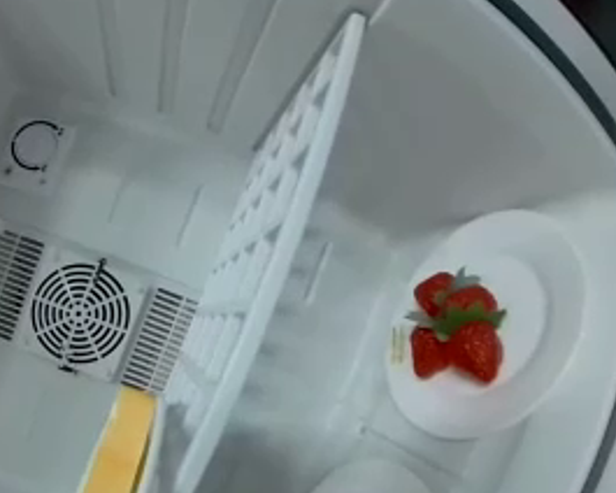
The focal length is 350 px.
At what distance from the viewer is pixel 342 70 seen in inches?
6.19

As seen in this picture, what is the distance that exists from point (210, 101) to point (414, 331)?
0.681 ft

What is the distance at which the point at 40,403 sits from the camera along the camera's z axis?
204mm

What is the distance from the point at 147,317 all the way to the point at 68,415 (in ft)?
0.35

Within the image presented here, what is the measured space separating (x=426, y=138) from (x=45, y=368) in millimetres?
317

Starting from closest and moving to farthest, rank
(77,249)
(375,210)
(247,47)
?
1. (247,47)
2. (77,249)
3. (375,210)

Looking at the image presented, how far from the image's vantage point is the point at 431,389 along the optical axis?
239 mm

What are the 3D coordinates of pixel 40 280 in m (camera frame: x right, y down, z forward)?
(-0.203, 0.014, 0.223)

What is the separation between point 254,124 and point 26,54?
17.4 centimetres

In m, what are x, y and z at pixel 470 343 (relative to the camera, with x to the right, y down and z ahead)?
(0.097, 0.049, 0.211)

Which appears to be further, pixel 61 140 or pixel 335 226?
pixel 335 226

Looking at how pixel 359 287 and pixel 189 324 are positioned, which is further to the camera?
pixel 359 287

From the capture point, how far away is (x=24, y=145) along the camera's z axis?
23.9 cm

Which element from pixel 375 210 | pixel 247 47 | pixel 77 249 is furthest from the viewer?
pixel 375 210

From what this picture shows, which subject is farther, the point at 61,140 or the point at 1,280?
the point at 61,140

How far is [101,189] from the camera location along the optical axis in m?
0.26

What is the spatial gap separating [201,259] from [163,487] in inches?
7.96

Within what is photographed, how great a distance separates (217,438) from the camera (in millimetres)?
108

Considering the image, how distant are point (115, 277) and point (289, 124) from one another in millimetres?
167

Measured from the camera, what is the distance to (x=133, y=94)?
0.824 feet

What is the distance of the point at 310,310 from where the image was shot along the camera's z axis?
1.050 ft

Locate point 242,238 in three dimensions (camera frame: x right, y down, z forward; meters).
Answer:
(-0.035, -0.005, 0.201)

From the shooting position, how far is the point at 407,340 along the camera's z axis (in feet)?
0.91
